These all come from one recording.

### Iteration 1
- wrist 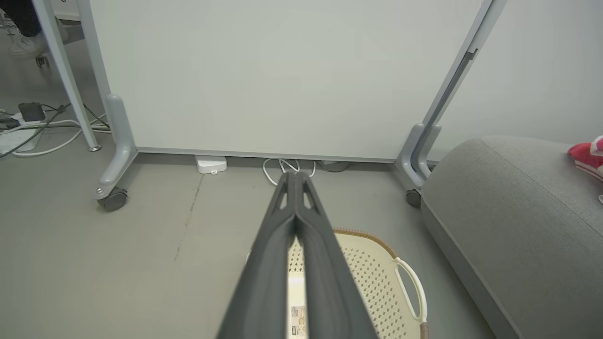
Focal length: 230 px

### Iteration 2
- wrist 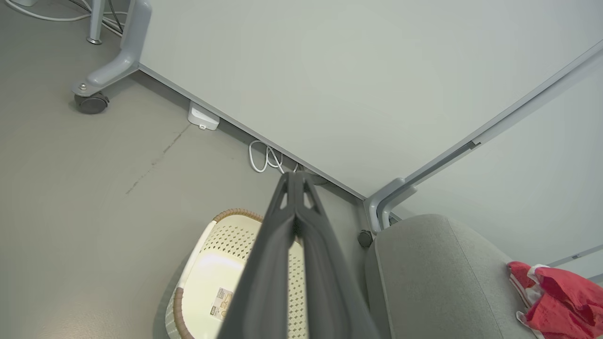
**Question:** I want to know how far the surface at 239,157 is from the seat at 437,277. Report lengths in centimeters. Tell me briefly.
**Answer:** Around 63.7 centimeters.

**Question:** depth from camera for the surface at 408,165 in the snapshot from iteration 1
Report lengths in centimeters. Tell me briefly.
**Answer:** Looks like 88.1 centimeters.

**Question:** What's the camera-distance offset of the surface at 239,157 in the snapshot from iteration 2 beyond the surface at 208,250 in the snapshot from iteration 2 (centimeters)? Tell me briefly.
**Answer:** Roughly 26.6 centimeters farther from the camera.

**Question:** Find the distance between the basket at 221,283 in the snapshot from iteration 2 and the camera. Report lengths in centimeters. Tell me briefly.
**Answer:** 48.0 centimeters from the camera.

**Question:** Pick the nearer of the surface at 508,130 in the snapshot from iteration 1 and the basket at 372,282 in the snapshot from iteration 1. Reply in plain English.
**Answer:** Should be the basket at 372,282 in the snapshot from iteration 1.

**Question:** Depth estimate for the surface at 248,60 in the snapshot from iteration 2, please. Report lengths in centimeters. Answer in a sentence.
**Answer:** I'd estimate 61.9 centimeters.

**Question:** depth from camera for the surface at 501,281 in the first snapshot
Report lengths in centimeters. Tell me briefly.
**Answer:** 42.9 centimeters from the camera.

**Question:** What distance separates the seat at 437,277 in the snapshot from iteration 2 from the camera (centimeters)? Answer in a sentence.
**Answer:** Its depth is about 51.0 centimeters.

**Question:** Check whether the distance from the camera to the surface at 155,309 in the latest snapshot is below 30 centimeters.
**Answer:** no

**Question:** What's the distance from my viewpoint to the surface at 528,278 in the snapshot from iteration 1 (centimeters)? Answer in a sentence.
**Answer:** I'd estimate 38.4 centimeters.

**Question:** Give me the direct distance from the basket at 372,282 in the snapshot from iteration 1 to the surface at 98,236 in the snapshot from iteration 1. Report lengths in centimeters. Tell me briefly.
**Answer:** About 64.7 centimeters apart.

